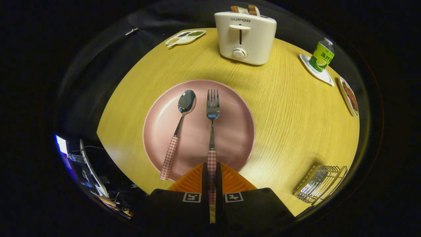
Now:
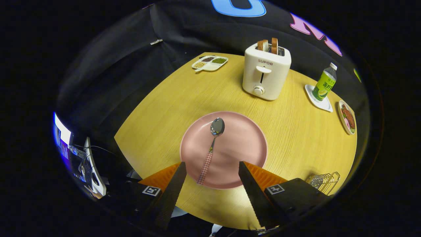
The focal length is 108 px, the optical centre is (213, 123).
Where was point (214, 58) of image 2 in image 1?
[190, 32]
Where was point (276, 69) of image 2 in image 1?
[257, 27]
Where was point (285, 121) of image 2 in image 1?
[279, 90]
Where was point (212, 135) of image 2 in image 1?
[180, 113]
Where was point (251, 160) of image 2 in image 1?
[234, 144]
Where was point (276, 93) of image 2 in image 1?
[264, 56]
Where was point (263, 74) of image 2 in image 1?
[241, 33]
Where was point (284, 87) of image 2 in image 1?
[274, 53]
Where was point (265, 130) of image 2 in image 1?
[252, 102]
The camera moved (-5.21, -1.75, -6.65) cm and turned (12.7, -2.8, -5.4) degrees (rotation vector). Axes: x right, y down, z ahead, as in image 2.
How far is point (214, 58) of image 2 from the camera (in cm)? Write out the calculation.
Match in image 1: (190, 32)
Lens distortion: too large to triangulate
Depth by eye ≈ 51.6 cm
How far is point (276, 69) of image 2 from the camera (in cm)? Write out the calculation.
Match in image 1: (257, 27)
Lens distortion: too large to triangulate
Depth by eye ≈ 19.8 cm
